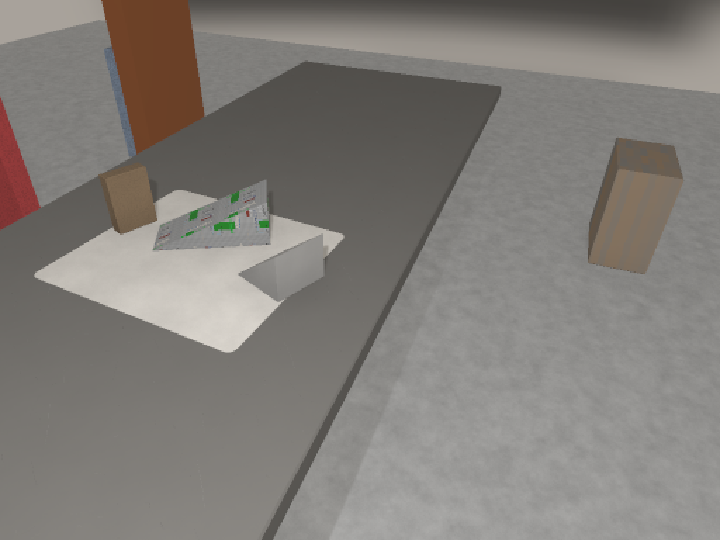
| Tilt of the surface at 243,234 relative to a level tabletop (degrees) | 90 degrees |
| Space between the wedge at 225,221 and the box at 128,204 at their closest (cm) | 1.2 cm |
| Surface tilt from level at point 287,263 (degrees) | 90 degrees |
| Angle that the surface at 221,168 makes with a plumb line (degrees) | 90 degrees |
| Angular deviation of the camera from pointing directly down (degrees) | 55 degrees |
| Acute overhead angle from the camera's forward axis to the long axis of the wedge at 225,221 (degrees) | 81 degrees |
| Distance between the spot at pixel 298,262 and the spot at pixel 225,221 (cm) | 13.5 cm |
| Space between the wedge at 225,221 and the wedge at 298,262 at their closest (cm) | 2.4 cm |
